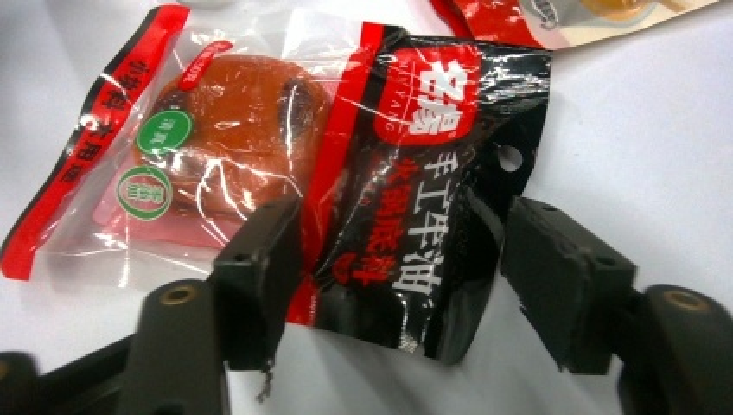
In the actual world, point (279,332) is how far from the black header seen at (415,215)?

Estimated: 4.5 centimetres.

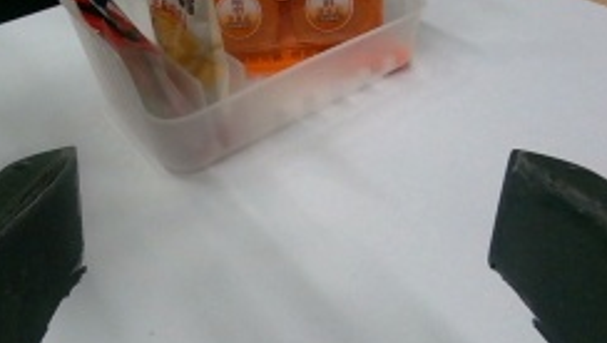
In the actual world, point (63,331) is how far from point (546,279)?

Estimated: 24.4 centimetres.

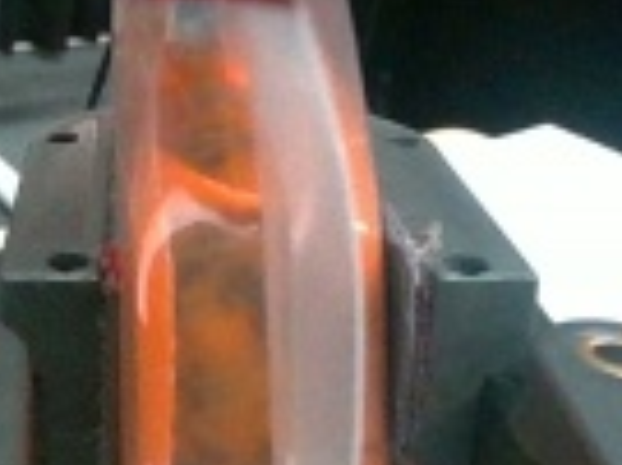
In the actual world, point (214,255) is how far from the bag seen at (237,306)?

Estimated: 0.4 centimetres.

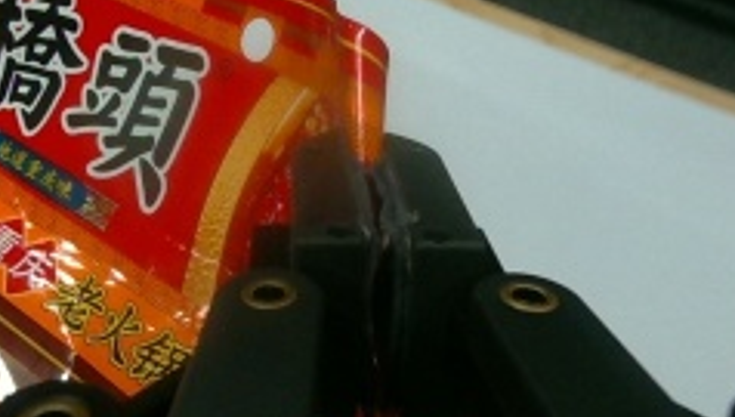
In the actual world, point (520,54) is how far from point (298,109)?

Estimated: 32.9 centimetres.

